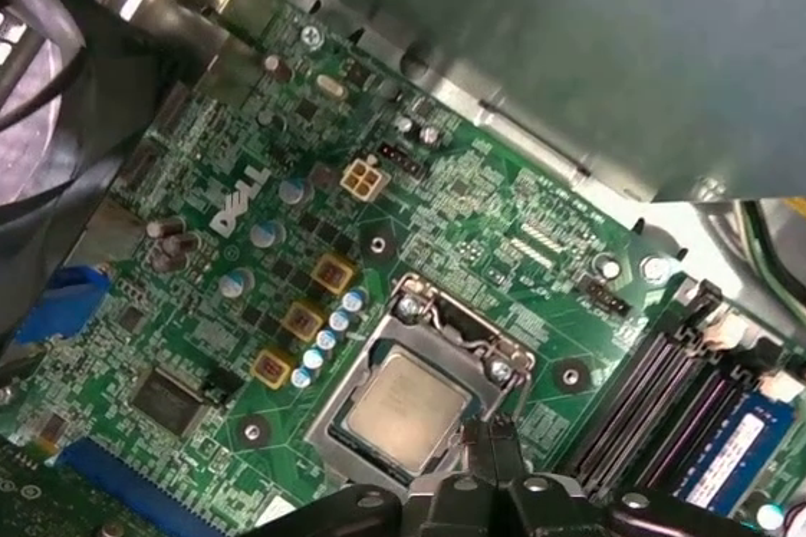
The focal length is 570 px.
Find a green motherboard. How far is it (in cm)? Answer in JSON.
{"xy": [440, 201], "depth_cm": 18.5}
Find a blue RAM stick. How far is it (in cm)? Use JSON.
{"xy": [746, 441], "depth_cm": 16.1}
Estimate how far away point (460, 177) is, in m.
0.185
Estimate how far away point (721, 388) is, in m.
0.174
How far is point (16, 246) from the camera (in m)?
0.132
